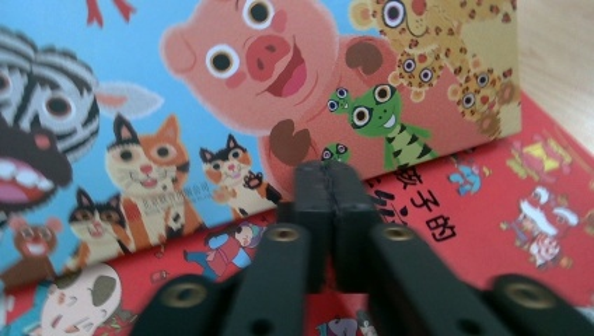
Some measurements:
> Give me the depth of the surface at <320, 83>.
around 10.0 cm
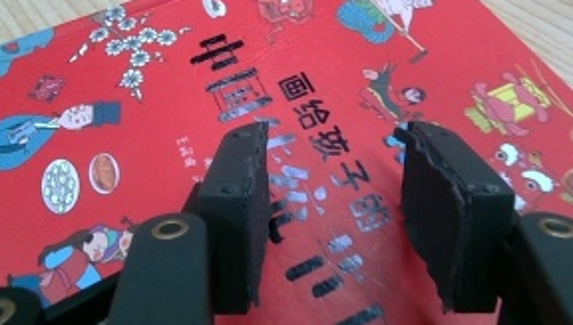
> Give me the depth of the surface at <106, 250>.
around 11.2 cm
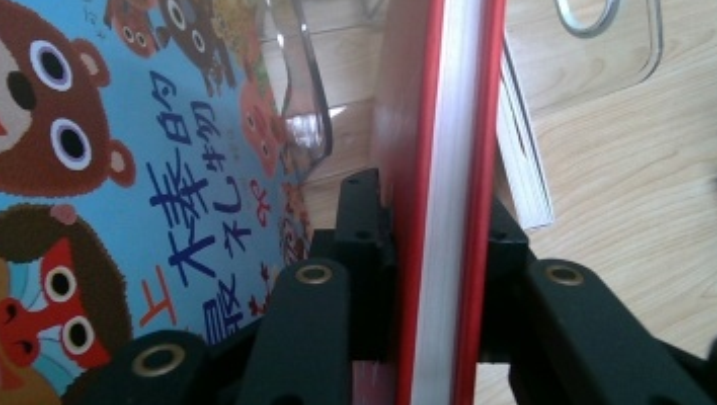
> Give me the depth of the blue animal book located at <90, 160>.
around 10.5 cm
